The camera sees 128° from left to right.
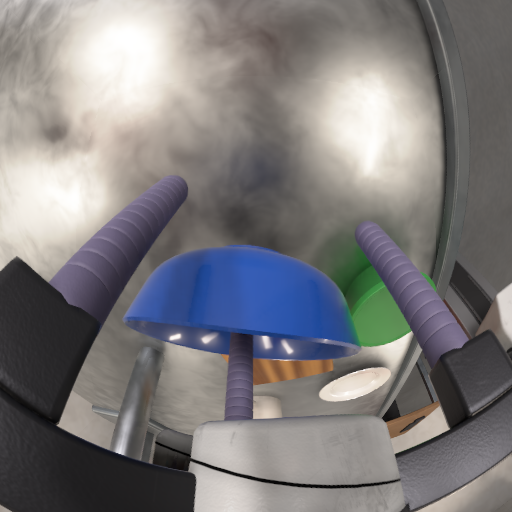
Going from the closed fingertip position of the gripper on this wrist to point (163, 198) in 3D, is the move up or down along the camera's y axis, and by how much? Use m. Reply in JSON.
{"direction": "up", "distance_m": 0.021}

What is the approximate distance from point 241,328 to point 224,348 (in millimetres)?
164

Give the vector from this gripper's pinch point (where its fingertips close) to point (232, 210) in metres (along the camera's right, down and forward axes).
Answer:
(-0.028, -0.045, 0.088)

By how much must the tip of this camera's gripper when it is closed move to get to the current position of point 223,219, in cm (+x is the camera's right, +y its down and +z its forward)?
(-3.8, -3.7, 9.3)

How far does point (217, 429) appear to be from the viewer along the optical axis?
3.3 centimetres

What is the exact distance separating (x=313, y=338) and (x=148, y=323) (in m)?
0.140

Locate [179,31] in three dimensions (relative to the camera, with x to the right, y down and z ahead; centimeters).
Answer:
(-6.8, -20.0, 12.6)

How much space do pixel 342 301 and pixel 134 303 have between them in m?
0.117

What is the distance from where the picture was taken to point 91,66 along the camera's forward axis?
0.131 m

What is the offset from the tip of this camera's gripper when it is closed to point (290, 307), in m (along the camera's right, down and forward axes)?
(0.010, 0.023, -0.046)

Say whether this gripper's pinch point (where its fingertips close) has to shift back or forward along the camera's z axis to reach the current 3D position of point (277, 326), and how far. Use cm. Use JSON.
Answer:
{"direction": "back", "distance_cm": 5.4}

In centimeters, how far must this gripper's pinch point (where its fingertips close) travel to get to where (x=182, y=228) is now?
13.2

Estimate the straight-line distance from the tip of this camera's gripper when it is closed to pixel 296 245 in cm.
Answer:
11.9

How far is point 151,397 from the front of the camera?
0.305m

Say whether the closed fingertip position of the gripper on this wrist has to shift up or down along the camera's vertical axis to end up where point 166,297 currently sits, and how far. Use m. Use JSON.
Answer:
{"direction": "down", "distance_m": 0.020}

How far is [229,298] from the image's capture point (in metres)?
0.093

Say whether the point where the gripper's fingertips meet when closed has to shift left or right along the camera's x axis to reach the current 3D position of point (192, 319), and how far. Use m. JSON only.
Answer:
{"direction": "left", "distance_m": 0.029}

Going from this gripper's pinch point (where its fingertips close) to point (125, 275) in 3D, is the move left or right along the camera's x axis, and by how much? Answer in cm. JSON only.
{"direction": "left", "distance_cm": 3.8}

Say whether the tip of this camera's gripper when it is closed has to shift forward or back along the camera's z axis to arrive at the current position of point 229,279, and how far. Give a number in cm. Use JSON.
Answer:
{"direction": "back", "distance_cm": 4.1}

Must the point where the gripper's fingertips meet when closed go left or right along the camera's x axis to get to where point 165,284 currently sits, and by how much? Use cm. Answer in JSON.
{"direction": "left", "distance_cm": 4.9}
